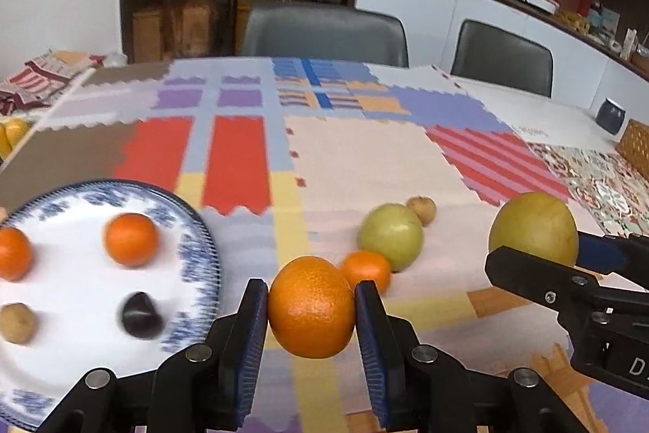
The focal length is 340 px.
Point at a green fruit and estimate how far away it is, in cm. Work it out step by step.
Pixel: (392, 237)
Edges: (366, 216), (420, 253)
Span in the image = √((420 − 366)² + (253 − 216)²) = 65 px
Physical span ≈ 4.7 cm
Depth = focal length × physical span / span in the image = 340 × 4.7 / 65 = 24.6 cm
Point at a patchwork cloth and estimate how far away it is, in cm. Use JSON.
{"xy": [371, 153], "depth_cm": 37.8}
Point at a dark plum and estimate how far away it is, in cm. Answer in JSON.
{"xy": [140, 315], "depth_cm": 17.0}
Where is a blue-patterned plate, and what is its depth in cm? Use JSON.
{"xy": [198, 253], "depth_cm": 22.5}
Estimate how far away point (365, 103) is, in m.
0.49
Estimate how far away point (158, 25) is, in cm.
108.6
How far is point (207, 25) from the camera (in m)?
1.15
